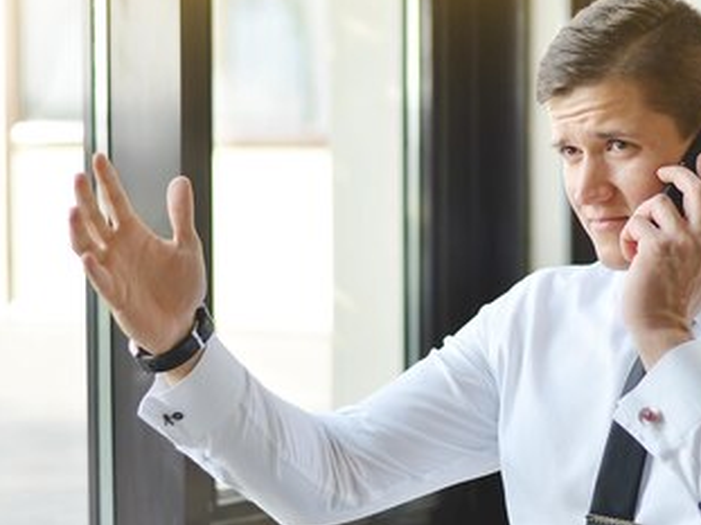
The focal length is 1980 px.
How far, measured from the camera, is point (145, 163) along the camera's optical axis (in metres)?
3.03

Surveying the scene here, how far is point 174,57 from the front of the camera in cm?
300

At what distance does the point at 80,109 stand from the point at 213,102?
0.21m

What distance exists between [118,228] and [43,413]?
1161mm

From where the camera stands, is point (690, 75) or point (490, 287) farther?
point (490, 287)

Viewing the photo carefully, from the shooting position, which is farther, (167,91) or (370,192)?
(370,192)

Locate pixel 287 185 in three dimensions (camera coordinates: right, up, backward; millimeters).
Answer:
(-112, 135, -3505)

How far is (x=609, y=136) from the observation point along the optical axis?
206 centimetres

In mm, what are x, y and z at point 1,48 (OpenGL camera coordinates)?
(-523, 320, -2970)

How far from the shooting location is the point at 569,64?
2065 millimetres

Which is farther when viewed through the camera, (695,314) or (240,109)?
(240,109)

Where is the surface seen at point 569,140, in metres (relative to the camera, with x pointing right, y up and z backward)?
(0.23, 0.13, -2.09)

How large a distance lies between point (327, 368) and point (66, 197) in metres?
0.74

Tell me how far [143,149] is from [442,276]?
89 cm

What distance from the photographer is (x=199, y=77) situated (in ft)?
9.94

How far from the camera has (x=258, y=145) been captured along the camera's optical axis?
342 cm

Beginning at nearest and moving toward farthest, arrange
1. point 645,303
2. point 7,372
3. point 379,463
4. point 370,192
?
1. point 645,303
2. point 379,463
3. point 7,372
4. point 370,192

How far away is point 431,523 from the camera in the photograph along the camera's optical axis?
3754mm

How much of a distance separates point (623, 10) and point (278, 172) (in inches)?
58.6

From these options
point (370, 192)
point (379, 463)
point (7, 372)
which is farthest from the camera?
point (370, 192)

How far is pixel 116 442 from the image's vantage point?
3.09 meters

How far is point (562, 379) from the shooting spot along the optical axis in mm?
2165

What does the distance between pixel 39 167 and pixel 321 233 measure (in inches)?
28.3
